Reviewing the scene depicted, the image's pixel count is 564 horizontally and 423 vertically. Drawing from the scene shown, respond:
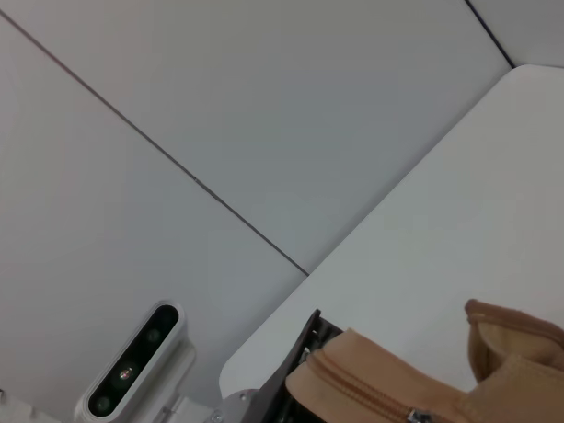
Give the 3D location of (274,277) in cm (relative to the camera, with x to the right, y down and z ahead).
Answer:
(-1.0, 9.3, 78.7)

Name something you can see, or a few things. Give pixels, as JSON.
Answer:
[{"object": "zipper", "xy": [373, 392]}]

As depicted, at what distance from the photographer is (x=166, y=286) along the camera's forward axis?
2.461 feet

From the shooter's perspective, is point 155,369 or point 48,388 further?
point 48,388

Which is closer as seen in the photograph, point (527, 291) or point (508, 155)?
point (527, 291)

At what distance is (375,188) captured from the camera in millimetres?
776

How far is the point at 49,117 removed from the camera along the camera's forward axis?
2.098 ft

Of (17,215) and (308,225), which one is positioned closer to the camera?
(17,215)

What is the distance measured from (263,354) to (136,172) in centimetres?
28.6

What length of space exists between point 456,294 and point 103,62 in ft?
1.50

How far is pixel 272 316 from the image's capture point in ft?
2.56

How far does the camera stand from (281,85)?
0.69 m

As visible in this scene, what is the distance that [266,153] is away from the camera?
71.8 cm

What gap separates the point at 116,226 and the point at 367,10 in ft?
1.35

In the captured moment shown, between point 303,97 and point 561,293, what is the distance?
381 millimetres

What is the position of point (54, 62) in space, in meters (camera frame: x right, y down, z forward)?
(-0.249, -0.163, 0.622)

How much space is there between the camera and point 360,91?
0.72 meters

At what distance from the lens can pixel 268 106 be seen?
69.7 cm
